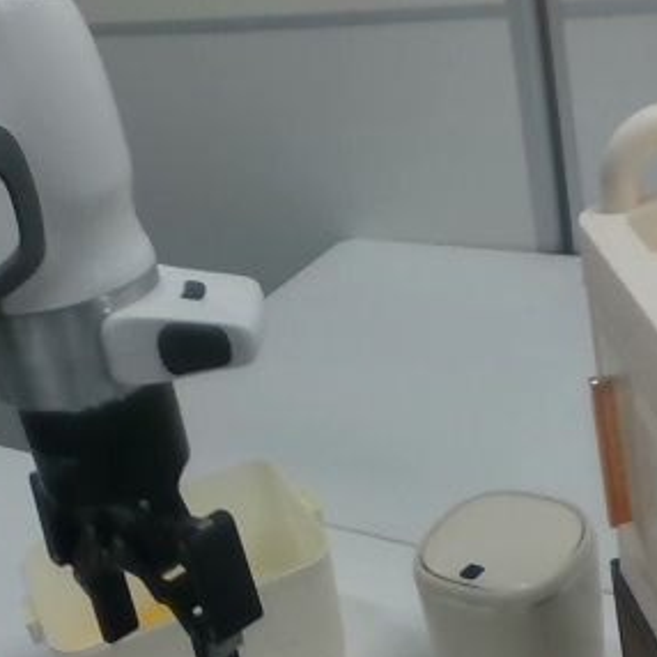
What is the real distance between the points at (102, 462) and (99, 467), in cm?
0.3
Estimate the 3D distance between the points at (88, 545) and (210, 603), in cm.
9.1
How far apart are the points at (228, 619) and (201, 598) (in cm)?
1.8
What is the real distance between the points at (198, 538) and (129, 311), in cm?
10.9
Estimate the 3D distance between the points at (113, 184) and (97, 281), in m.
0.042
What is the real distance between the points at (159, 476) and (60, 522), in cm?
10.8
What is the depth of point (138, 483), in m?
0.652
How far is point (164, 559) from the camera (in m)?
0.676
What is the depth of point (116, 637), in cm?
76.8
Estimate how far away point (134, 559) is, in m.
0.677
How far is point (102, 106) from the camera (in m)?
0.588
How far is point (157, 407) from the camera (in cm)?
64.9
